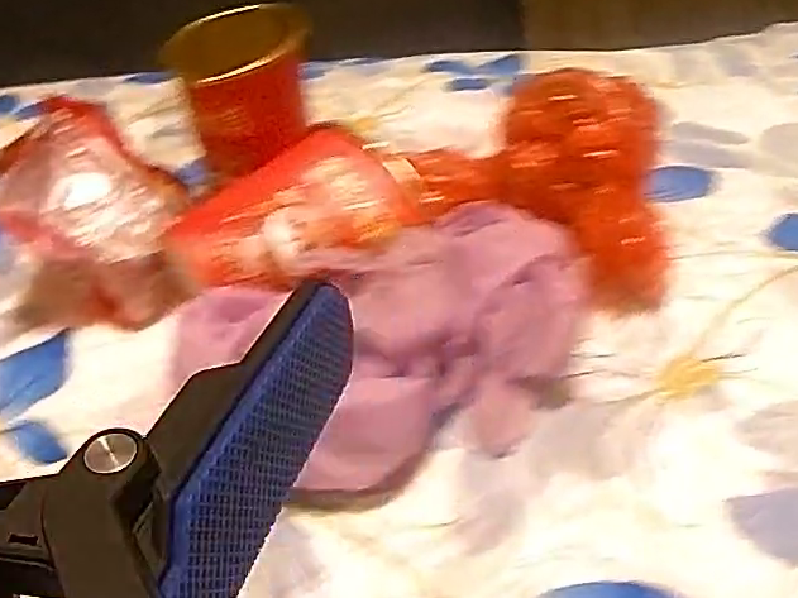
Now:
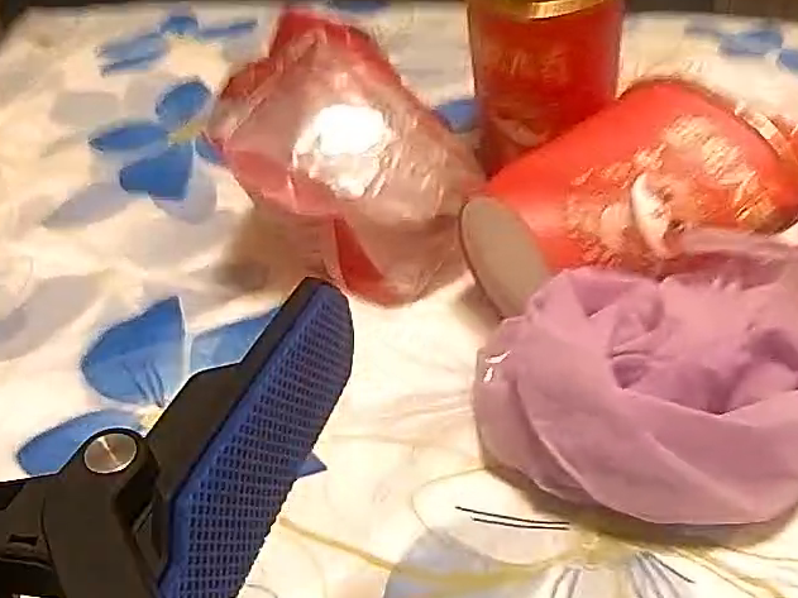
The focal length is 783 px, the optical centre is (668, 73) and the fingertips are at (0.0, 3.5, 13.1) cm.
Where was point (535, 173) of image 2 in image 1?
[206, 214]
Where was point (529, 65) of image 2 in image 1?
[216, 123]
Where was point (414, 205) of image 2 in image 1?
[132, 247]
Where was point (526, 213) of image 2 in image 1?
[185, 247]
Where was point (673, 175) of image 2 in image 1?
[310, 206]
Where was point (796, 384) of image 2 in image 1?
[383, 375]
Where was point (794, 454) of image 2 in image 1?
[378, 432]
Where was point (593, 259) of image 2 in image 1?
[233, 280]
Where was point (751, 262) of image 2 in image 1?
[346, 275]
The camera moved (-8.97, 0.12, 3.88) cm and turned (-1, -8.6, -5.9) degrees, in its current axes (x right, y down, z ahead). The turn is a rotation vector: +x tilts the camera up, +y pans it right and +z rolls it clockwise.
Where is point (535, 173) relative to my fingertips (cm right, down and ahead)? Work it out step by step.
Match in image 1: (206, 214)
Lens distortion: too large to triangulate
Depth ≈ 21.5 cm
Right of the camera = (x - centre x) * depth / focal length = (535 - 668) * 21.5 / 783 = -3.7 cm
Down from the camera = (y - centre y) * depth / focal length = (173 - 73) * 21.5 / 783 = 2.7 cm
Offset = (right, down, depth) - fingertips = (-3.7, 2.7, 21.5) - (0.0, 3.5, 13.1) = (-3.7, -0.8, 8.4) cm
Between the fingers? no
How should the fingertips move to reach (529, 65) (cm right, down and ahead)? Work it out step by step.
Match in image 1: (216, 123)
Lens distortion: too large to triangulate
Depth ≈ 25.8 cm
Right of the camera = (x - centre x) * depth / focal length = (529 - 668) * 25.8 / 783 = -4.6 cm
Down from the camera = (y - centre y) * depth / focal length = (65 - 73) * 25.8 / 783 = -0.3 cm
Offset = (right, down, depth) - fingertips = (-4.6, -0.3, 25.8) - (0.0, 3.5, 13.1) = (-4.6, -3.8, 12.7) cm
Between the fingers? no
